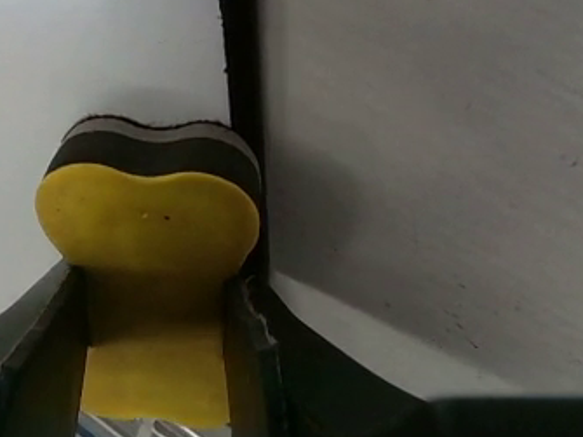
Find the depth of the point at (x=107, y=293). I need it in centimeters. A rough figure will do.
Looks like 13 cm.

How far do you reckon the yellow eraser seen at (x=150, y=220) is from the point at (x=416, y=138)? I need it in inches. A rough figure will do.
roughly 2 in

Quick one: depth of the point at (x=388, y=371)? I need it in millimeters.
About 153 mm.

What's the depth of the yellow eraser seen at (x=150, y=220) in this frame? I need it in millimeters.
Roughly 119 mm.

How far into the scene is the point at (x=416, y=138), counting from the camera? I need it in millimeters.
Somewhere near 110 mm.

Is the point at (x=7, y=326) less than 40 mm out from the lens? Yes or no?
no

